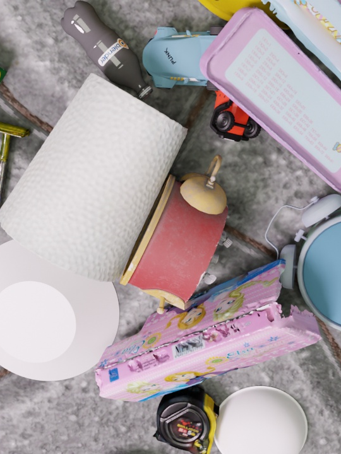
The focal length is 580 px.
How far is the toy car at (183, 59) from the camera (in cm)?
54.6
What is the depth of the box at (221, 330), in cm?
59.6
